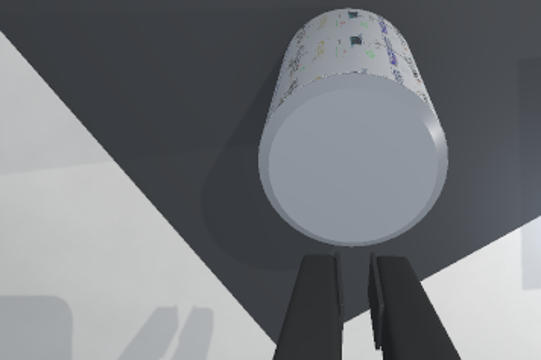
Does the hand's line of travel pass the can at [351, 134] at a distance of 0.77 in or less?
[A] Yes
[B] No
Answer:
A
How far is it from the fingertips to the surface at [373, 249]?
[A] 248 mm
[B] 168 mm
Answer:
A
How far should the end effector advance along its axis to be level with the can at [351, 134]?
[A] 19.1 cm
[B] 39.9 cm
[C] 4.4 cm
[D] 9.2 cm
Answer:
D
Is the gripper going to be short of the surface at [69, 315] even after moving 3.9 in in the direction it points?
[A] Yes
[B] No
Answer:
A
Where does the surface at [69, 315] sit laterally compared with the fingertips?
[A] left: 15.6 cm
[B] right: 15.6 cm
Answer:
A
